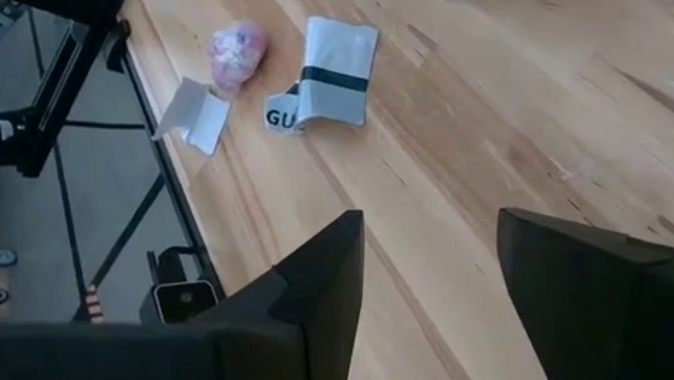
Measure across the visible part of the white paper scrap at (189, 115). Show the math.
Actual size ≈ 4.5 cm
Edge pixels: (168, 108), (222, 127)
Size in pixels = √((222 - 168)² + (127 - 108)²) = 57 px
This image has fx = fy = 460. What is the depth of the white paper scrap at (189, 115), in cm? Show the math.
Distance from the camera = focal length · actual size / size in pixels = 460 · 4.5 / 57 = 36.3 cm
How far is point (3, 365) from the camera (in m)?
0.04
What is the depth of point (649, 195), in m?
0.19
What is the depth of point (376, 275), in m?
0.27
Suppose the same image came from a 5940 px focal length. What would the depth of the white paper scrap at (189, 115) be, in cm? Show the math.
Distance from the camera = focal length · actual size / size in pixels = 5940 · 4.5 / 57 = 468.9 cm
